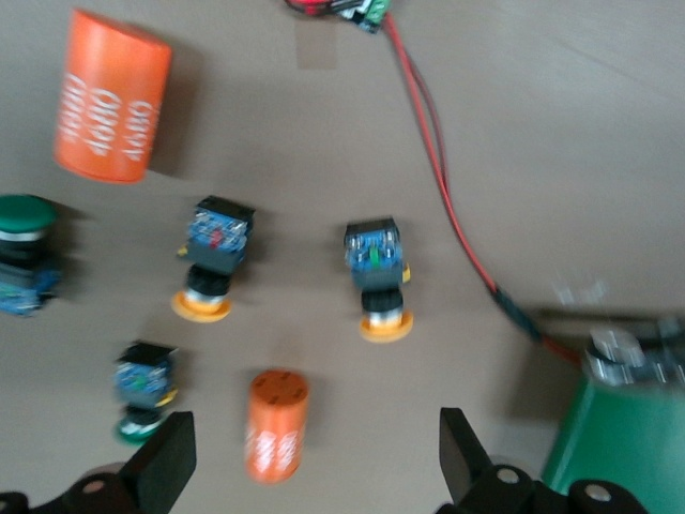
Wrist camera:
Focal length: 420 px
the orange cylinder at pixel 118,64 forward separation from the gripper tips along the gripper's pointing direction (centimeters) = 6.0
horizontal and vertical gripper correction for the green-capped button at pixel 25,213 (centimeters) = 19.7 to the left and 8.4 up
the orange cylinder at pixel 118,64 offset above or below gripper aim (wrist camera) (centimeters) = 15.8 up
